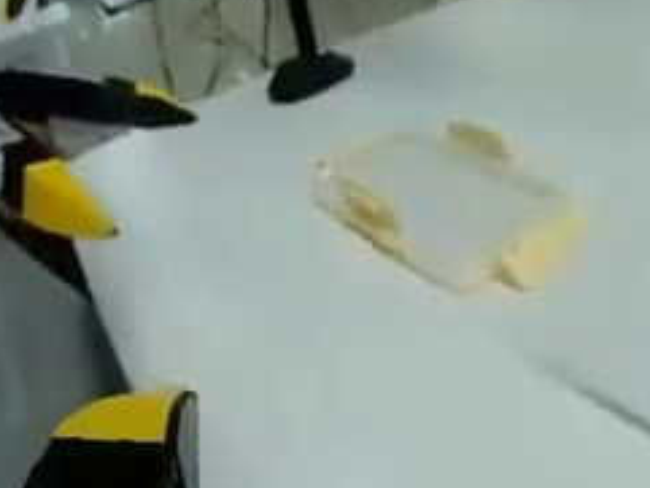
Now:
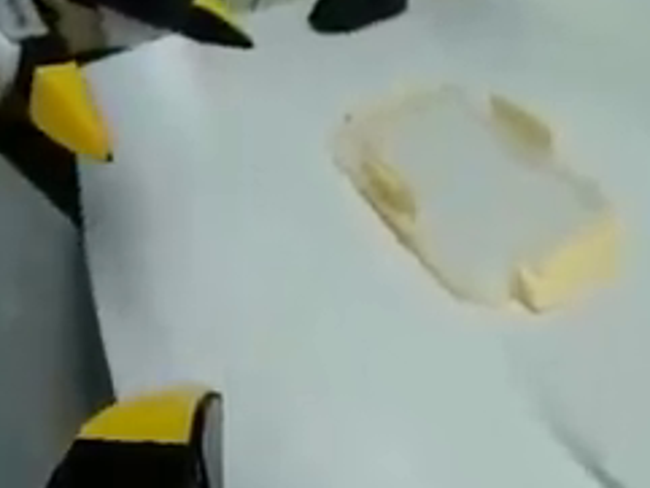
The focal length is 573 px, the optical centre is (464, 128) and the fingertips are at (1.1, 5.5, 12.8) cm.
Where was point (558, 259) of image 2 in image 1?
[530, 244]
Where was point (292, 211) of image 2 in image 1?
[286, 249]
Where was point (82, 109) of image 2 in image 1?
[76, 196]
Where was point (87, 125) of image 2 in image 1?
[86, 209]
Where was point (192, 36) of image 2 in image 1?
[147, 125]
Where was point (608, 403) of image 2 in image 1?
[599, 347]
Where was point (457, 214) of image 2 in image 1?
[438, 226]
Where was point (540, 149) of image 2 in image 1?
[500, 161]
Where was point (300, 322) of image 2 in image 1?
[310, 335]
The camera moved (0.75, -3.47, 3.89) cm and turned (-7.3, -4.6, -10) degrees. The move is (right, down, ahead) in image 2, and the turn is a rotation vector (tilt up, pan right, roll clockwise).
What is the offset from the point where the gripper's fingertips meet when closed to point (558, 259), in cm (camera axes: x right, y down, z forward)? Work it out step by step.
Match in image 1: (530, 244)
Lens distortion: small
With the camera's turn undone = (530, 244) rotated by (7.3, 4.6, 10) degrees = (560, 184)
Shift in y = 184 − 259 = -75 px
Pixels from centre = 184 − 128 = 56 px
Depth = (focal length × move down − pixels from centre × move ahead) ÷ shift = (573 × (-3.47) − 56 × 3.89) ÷ (-75) = (-1988.31 − 217.84) ÷ (-75) = -2206.15 ÷ (-75) = 29.4 cm
Right of the camera ≈ 4.9 cm
Down from the camera ≈ 7.0 cm
From the fingertips = (right, down, depth) − fingertips = (4.9, 7.0, 29.4) − (1.1, 5.5, 12.8) = (3.8, 1.5, 16.6) cm
Between the fingers? no
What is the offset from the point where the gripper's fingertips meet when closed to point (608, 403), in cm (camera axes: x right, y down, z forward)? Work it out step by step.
Match in image 1: (599, 347)
Lens distortion: too large to triangulate
Estimated depth ≈ 22.2 cm
Right of the camera ≈ 6.2 cm
Down from the camera ≈ 11.9 cm
From the fingertips = (right, down, depth) − fingertips = (6.2, 11.9, 22.2) − (1.1, 5.5, 12.8) = (5.1, 6.4, 9.4) cm
Between the fingers? no
